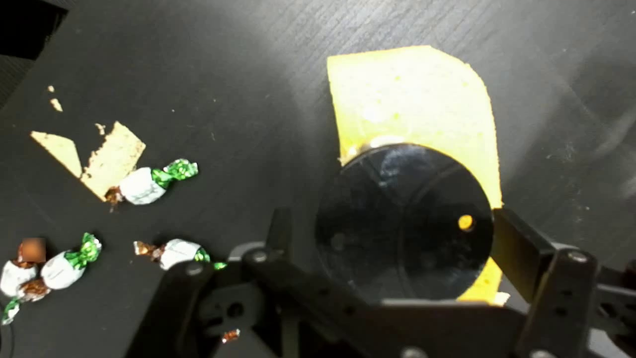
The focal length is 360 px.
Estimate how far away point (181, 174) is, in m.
0.23
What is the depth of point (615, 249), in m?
0.22
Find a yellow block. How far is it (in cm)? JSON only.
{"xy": [411, 98], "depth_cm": 16.9}
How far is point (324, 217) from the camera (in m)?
0.14
